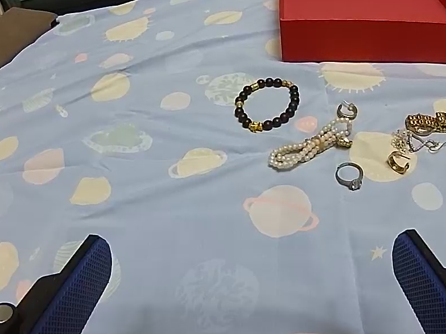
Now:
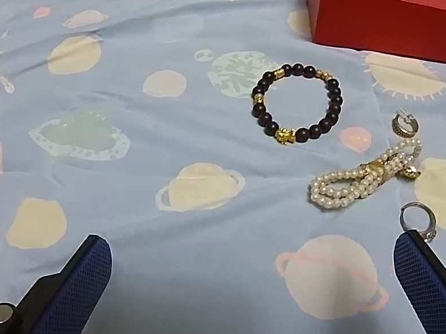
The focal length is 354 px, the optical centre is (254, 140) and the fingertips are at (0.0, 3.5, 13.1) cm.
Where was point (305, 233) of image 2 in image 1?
[265, 185]
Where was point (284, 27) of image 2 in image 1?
[262, 52]
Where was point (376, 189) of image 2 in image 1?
[316, 155]
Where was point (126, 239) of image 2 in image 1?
[148, 196]
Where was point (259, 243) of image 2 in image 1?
[233, 193]
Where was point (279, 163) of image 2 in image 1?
[251, 144]
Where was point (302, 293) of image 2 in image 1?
[260, 221]
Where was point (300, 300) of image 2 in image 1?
[259, 226]
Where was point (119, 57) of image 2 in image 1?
[142, 86]
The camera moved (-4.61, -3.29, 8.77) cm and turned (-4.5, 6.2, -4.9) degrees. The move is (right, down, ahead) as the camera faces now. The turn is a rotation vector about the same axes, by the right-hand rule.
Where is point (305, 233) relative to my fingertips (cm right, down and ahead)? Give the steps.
In image 1: (265, 185)
Lens distortion: small
Without the rotation = (265, 185) rotated by (4.5, -6.2, 4.9) degrees = (224, 156)
Shift in x = 224 - 305 = -81 px
Pixels from centre = 224 - 254 = -30 px
Depth = (focal length * move right - pixels from centre * move ahead) / shift = (354 * (-4.61) - (-30) * 8.77) / (-81) = (-1631.94 - (-263.1)) / (-81) = -1368.84 / (-81) = 16.9 cm
Right of the camera: about 2.5 cm
Down from the camera: about 4.6 cm
From the fingertips = (right, down, depth) - fingertips = (2.5, 4.6, 16.9) - (0.0, 3.5, 13.1) = (2.5, 1.1, 3.8) cm
Between the fingers? no
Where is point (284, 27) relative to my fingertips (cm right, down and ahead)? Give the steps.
In image 1: (262, 52)
Lens distortion: small
Without the rotation = (262, 52) rotated by (4.5, -6.2, 4.9) degrees = (232, 21)
Shift in x = 232 - 284 = -52 px
Pixels from centre = 232 - 254 = -22 px
Depth = (focal length * move right - pixels from centre * move ahead) / shift = (354 * (-4.61) - (-22) * 8.77) / (-52) = (-1631.94 - (-192.94)) / (-52) = -1439 / (-52) = 27.7 cm
Right of the camera: about 2.4 cm
Down from the camera: about -9.2 cm
From the fingertips = (right, down, depth) - fingertips = (2.4, -9.2, 27.7) - (0.0, 3.5, 13.1) = (2.4, -12.7, 14.6) cm
Between the fingers? no
